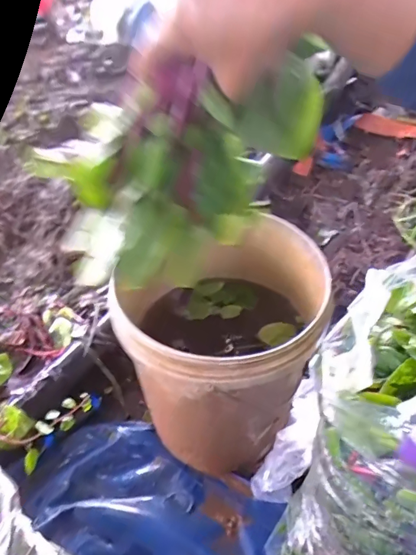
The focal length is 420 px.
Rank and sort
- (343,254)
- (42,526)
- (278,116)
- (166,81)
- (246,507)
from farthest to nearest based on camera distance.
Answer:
(343,254)
(246,507)
(42,526)
(278,116)
(166,81)

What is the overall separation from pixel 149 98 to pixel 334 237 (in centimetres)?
95.1

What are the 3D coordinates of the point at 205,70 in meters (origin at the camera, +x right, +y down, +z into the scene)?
(-0.002, -0.150, 0.304)

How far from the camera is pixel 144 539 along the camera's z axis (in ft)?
2.165

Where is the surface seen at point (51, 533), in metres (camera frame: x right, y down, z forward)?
(-0.244, 0.399, 0.650)

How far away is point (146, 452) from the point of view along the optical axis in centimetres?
77.2

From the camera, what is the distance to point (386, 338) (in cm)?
42.1

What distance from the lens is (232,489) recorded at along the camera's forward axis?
0.738 meters

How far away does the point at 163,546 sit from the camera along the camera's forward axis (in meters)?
0.656

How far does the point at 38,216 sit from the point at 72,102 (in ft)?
1.929

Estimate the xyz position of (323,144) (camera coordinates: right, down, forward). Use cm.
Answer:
(41.9, -48.1, 151.3)

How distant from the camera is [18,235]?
3.717 ft

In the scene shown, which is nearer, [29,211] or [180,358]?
[180,358]

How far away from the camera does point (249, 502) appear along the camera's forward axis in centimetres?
72.7

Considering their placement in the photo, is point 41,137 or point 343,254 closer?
point 343,254

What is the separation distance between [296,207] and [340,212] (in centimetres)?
13.5

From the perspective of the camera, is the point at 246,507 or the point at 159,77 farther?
the point at 246,507

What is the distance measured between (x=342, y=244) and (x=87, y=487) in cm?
87.4

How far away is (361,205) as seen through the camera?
1.342 meters

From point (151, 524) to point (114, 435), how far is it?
0.172m

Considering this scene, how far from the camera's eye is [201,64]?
11.82 inches

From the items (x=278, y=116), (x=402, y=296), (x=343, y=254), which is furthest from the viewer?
(x=343, y=254)

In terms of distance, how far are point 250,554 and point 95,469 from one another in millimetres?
292
